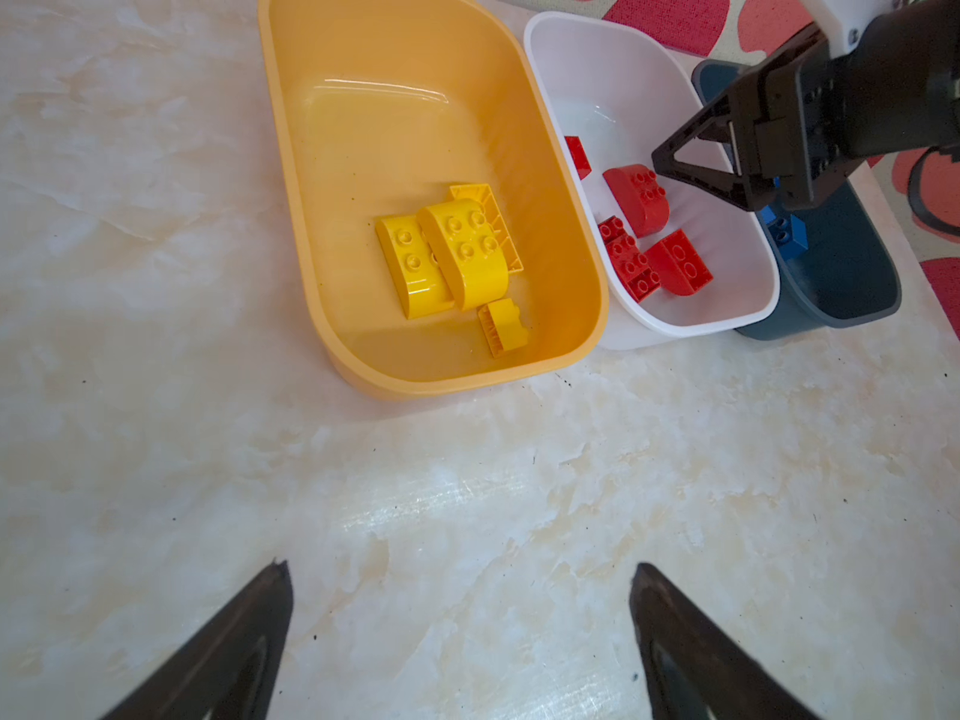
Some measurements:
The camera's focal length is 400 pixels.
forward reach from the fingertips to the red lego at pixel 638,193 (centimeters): 29.6
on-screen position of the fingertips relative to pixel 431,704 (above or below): above
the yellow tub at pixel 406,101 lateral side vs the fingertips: left
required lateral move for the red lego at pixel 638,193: right
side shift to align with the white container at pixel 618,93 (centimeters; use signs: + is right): 14.9
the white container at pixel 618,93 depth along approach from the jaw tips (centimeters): 36.3
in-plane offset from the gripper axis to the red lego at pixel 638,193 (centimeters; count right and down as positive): (15.4, -4.7)
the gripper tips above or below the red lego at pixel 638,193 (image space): below
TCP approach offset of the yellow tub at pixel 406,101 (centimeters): 29.0
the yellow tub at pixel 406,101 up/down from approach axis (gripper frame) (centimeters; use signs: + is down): -11.0
